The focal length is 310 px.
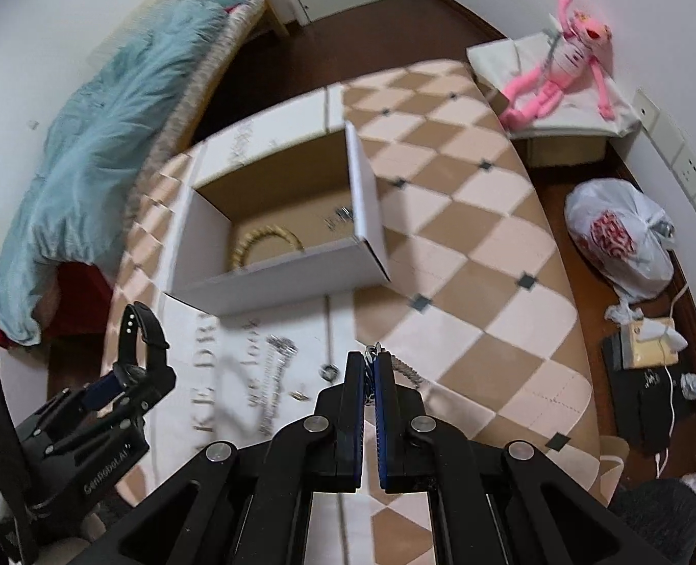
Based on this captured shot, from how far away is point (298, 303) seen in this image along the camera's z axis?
27.3cm

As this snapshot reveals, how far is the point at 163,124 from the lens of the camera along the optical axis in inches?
23.98

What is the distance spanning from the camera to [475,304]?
219 millimetres

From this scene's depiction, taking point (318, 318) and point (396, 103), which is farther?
point (396, 103)

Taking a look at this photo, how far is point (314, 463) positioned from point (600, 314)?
71.7cm

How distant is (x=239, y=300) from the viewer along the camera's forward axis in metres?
0.264

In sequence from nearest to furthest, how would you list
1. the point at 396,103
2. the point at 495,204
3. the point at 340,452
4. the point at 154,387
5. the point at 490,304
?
the point at 340,452 < the point at 154,387 < the point at 490,304 < the point at 495,204 < the point at 396,103

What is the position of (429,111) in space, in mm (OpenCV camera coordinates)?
(91, -195, 313)

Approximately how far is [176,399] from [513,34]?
4.807ft

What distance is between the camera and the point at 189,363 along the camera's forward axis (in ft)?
0.962

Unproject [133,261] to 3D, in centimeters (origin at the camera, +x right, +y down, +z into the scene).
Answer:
(-33.6, -3.2, 41.0)

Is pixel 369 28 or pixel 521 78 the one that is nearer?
pixel 521 78

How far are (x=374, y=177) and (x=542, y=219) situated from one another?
0.531 feet

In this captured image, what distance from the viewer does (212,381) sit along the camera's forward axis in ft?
0.902

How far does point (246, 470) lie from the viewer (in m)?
0.063

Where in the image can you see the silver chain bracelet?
(402, 368)

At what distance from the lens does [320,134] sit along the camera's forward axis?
249 mm

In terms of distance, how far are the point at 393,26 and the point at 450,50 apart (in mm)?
514
